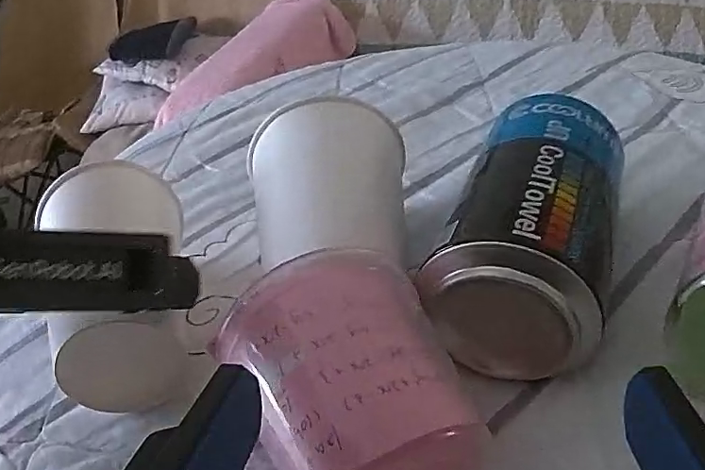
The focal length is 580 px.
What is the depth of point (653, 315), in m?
0.218
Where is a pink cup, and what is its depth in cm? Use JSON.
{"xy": [374, 436], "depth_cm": 13.1}
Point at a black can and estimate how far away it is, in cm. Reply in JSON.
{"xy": [515, 287], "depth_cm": 17.3}
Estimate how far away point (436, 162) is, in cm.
32.7
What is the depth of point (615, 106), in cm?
36.2
